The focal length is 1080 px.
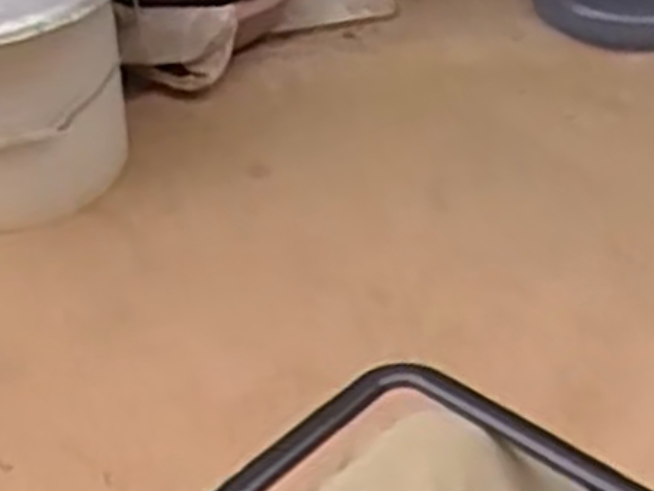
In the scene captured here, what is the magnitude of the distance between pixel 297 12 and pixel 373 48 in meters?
0.11

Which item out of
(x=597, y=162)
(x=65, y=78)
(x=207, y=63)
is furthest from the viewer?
(x=207, y=63)

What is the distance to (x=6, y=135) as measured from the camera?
1.07 metres

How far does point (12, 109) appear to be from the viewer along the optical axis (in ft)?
3.39

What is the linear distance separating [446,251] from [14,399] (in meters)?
0.41

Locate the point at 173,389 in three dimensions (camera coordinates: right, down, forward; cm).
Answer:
(-13.3, 12.5, 99.6)

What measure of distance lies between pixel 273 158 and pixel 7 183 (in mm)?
269

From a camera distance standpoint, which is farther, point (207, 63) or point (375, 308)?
point (207, 63)

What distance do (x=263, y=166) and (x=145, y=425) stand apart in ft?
1.11

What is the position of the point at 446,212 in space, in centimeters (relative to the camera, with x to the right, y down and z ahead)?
(12.2, -3.4, 110.4)

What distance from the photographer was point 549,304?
1056 millimetres

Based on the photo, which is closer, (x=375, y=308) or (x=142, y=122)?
(x=375, y=308)

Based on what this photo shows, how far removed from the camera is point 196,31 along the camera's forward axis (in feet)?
4.18

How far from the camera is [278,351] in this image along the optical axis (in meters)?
1.02

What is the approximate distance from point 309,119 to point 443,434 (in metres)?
0.78

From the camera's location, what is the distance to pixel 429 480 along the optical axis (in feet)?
1.56

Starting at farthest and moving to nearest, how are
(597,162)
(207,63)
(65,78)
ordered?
(207,63), (597,162), (65,78)

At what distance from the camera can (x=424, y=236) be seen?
108.9 cm

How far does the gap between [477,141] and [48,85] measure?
0.44m

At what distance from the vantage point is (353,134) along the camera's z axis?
117.7cm

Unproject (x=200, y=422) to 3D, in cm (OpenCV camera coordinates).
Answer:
(-10.4, 14.6, 95.0)

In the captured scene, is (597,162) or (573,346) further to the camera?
(597,162)

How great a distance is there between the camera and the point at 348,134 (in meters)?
1.18
